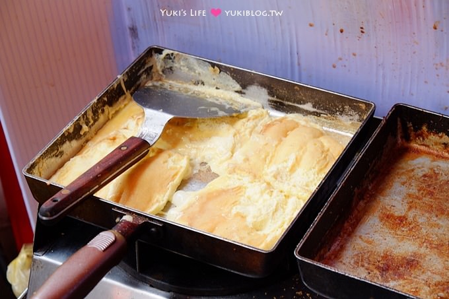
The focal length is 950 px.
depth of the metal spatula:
36 in.
